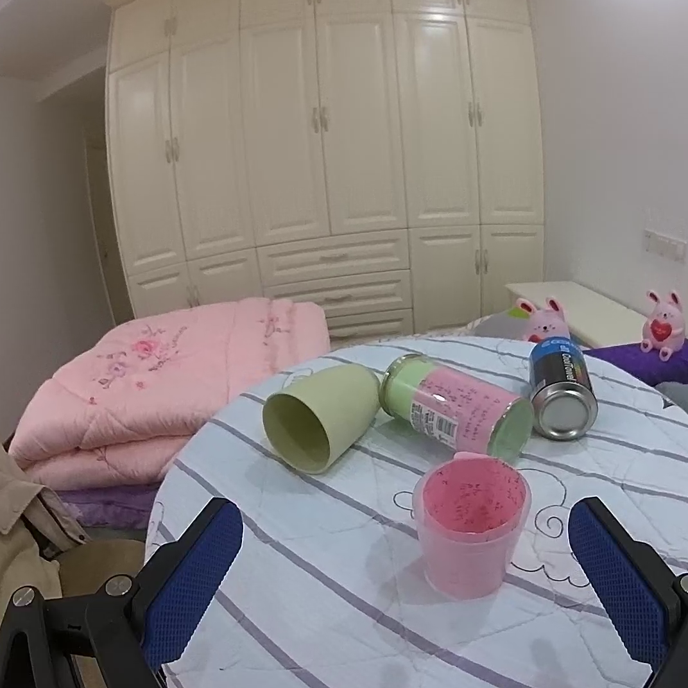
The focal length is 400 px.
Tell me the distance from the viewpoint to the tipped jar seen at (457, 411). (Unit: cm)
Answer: 31.5 centimetres
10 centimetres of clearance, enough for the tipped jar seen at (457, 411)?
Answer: yes
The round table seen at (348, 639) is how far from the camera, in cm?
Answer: 19.2 centimetres
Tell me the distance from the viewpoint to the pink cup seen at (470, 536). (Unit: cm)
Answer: 18.6 centimetres
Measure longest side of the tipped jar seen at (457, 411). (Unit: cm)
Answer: 14.3 centimetres
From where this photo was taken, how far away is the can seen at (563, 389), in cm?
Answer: 33.0 centimetres
